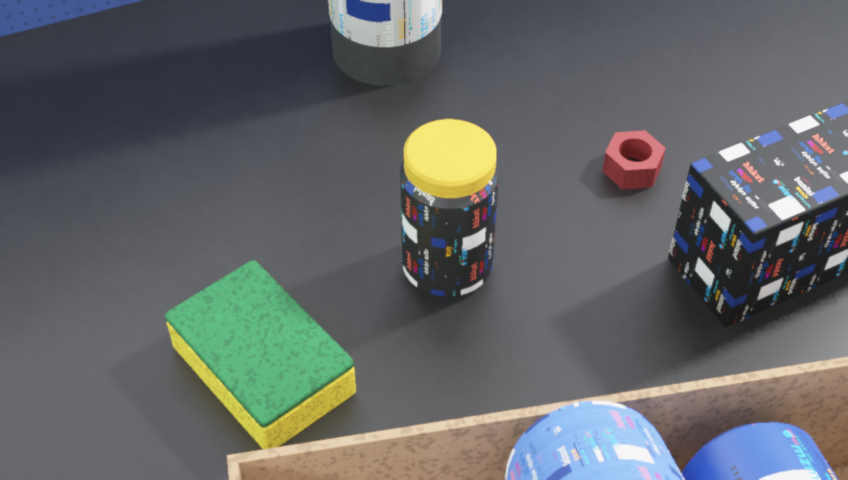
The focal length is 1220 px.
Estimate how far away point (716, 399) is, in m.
0.645
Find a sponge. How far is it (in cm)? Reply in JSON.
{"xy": [261, 354], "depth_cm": 75.0}
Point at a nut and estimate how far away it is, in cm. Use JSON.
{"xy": [633, 149], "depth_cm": 90.2}
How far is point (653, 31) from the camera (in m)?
1.002
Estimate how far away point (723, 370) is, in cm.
78.5
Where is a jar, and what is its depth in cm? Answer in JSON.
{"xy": [448, 207], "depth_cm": 74.9}
